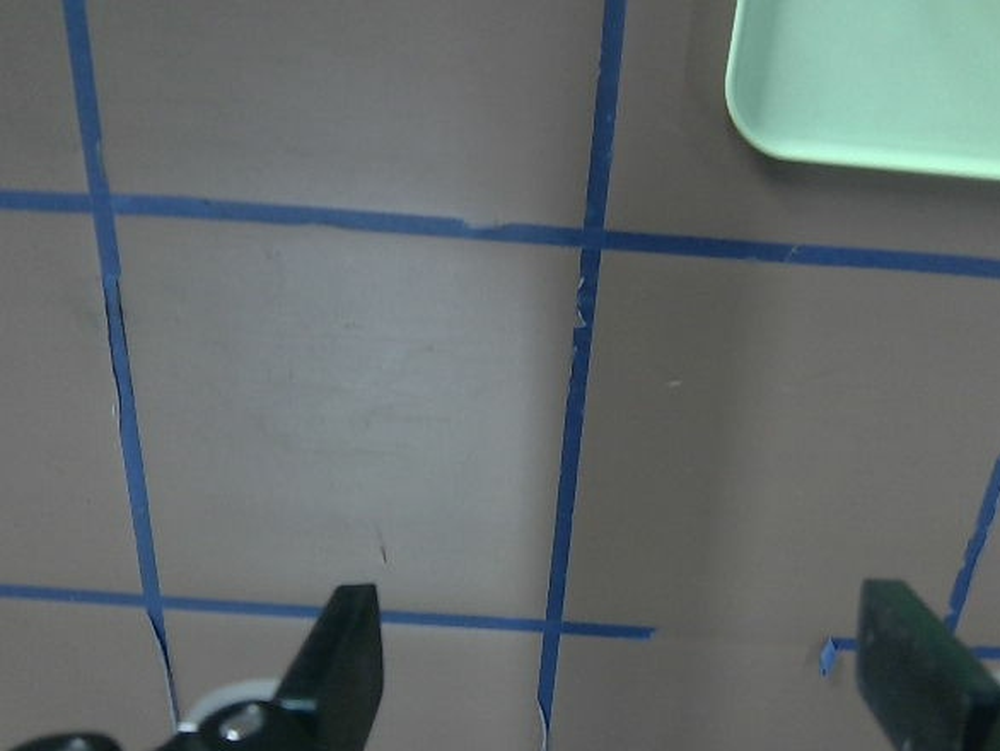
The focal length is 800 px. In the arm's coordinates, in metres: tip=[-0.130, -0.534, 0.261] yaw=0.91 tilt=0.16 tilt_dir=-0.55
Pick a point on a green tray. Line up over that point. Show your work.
Green tray: pixel (927, 86)
Spot straight below the gripper: (583, 299)
Offset right in the picture ≈ 0.161 m
Offset up in the picture ≈ 0.098 m
Picture right, in the arm's axes = (cos(yaw), sin(yaw)) = (cos(0.91), sin(0.91)) = (0.614, 0.790)
Picture up, in the arm's axes = (-sin(yaw), cos(yaw)) = (-0.790, 0.614)
Move = offset right × picture right + offset up × picture up = 0.161 × (0.614, 0.790) + 0.098 × (-0.790, 0.614) = (0.021, 0.187) m
Target = tip + move = (-0.130, -0.534) + (0.021, 0.187) = (-0.109, -0.347) m
Distance to move = √(0.021² + 0.187²) = 0.188 m
Already lined up (within 0.02 m)? 0.188 ≥ 0.02, so no
